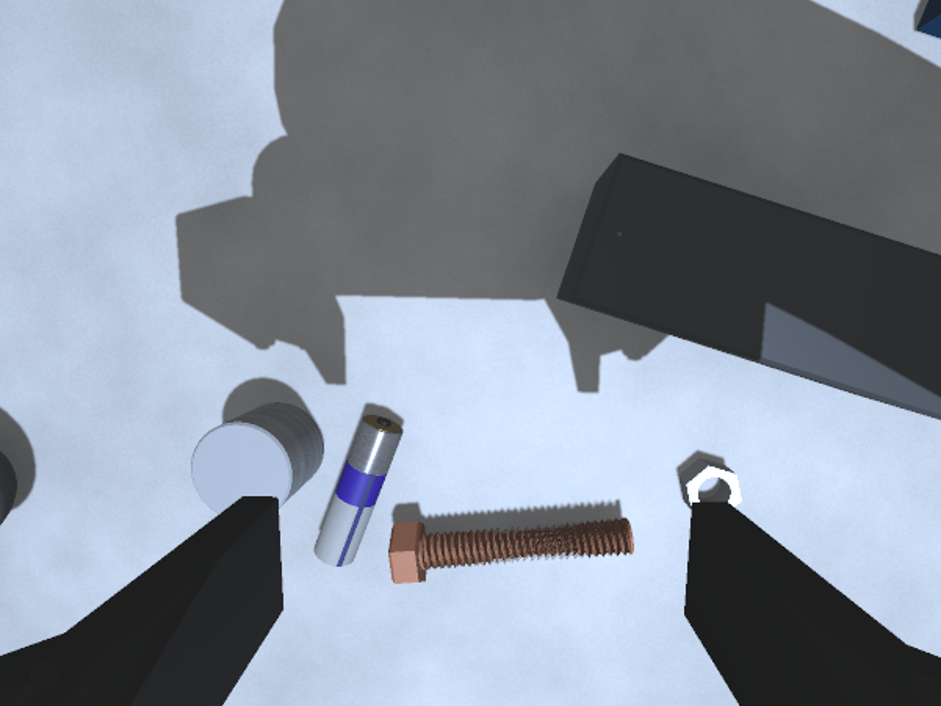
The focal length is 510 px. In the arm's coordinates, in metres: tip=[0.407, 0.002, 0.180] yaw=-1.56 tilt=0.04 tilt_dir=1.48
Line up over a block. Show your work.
Block: at (777, 287)
Where the gripper would land: (495, 431)
Offset right in the image ≈ 0.071 m
Offset up in the image ≈ 0.049 m
Image right, in the arm's axes = (cos(yaw), sin(yaw)) = (cos(-1.56), sin(-1.56)) = (0.011, -1.000)
Image up, in the arm's axes = (-sin(yaw), cos(yaw)) = (1.000, 0.011)
Move = offset right × image right + offset up × image up = 0.071 × (0.011, -1.000) + 0.049 × (1.000, 0.011) = (0.050, -0.070) m
Target = tip + move = (0.407, 0.002) + (0.050, -0.070) = (0.457, -0.068) m
Length of the move = √(0.050² + (-0.070)²) = 0.086 m
Lined up already (within 0.02 m)? 0.086 ≥ 0.02, so no
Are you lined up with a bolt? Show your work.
Bolt: at (490, 547)
Where the gripper would land: (495, 431)
Offset right in the image ≈ 0.000 m
Offset up in the image ≈ -0.035 m
Image right, in the arm's axes = (cos(yaw), sin(yaw)) = (cos(-1.56), sin(-1.56)) = (0.011, -1.000)
Image up, in the arm's axes = (-sin(yaw), cos(yaw)) = (1.000, 0.011)
Move = offset right × image right + offset up × image up = 0.000 × (0.011, -1.000) + (-0.035) × (1.000, 0.011) = (-0.035, 0.000) m
Target = tip + move = (0.407, 0.002) + (-0.035, 0.000) = (0.372, 0.002) m
Length of the move = √((-0.035)² + 0.000²) = 0.035 m
Lined up (within 0.02 m)? 0.035 ≥ 0.02, so no
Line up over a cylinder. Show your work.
Cylinder: at (257, 456)
Where the gripper would land: (495, 431)
Offset right in the image ≈ -0.069 m
Offset up in the image ≈ -0.001 m
Image right, in the arm's axes = (cos(yaw), sin(yaw)) = (cos(-1.56), sin(-1.56)) = (0.011, -1.000)
Image up, in the arm's axes = (-sin(yaw), cos(yaw)) = (1.000, 0.011)
Move = offset right × image right + offset up × image up = -0.069 × (0.011, -1.000) + (-0.001) × (1.000, 0.011) = (-0.002, 0.069) m
Target = tip + move = (0.407, 0.002) + (-0.002, 0.069) = (0.405, 0.071) m
Length of the move = √((-0.002)² + 0.069²) = 0.069 m
Lined up already (within 0.02 m)? 0.069 ≥ 0.02, so no
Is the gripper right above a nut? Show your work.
Nut: at (706, 470)
Where the gripper would land: (495, 431)
Offset right in the image ≈ 0.069 m
Offset up in the image ≈ -0.009 m
Image right, in the arm's axes = (cos(yaw), sin(yaw)) = (cos(-1.56), sin(-1.56)) = (0.011, -1.000)
Image up, in the arm's axes = (-sin(yaw), cos(yaw)) = (1.000, 0.011)
Move = offset right × image right + offset up × image up = 0.069 × (0.011, -1.000) + (-0.009) × (1.000, 0.011) = (-0.008, -0.069) m
Target = tip + move = (0.407, 0.002) + (-0.008, -0.069) = (0.399, -0.067) m
Length of the move = √((-0.008)² + (-0.069)²) = 0.069 m
Lined up (within 0.02 m)? 0.069 ≥ 0.02, so no
